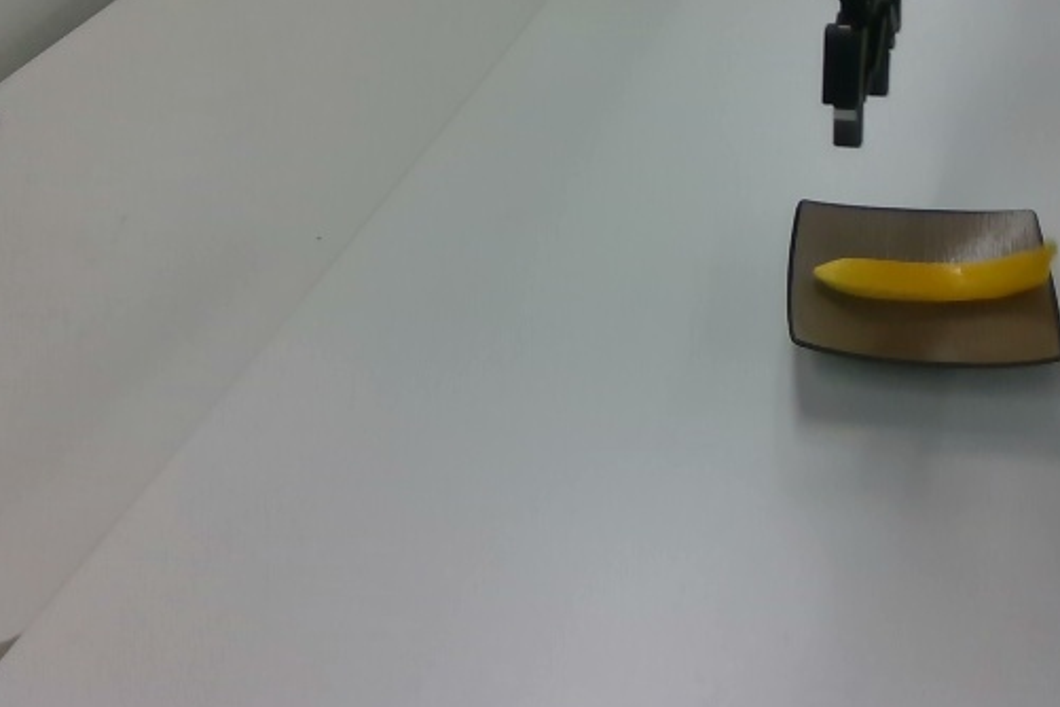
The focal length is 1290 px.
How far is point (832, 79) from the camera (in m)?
0.94
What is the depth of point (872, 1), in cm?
93.8
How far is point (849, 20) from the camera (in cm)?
94.0
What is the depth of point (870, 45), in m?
0.96
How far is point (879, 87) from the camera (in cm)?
104.8
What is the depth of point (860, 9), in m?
0.93
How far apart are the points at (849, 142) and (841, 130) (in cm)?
1.2
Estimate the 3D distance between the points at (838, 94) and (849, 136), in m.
0.05
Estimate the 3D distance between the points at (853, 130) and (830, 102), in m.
0.04
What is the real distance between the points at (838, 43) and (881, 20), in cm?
5.4
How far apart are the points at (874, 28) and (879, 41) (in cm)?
1.0
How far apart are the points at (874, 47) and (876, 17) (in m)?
0.02
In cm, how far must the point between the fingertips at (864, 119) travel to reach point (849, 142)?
5.6
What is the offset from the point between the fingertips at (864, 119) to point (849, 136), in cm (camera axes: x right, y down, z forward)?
-2.3, 1.8, -4.8
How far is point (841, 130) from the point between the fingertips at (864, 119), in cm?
5.9
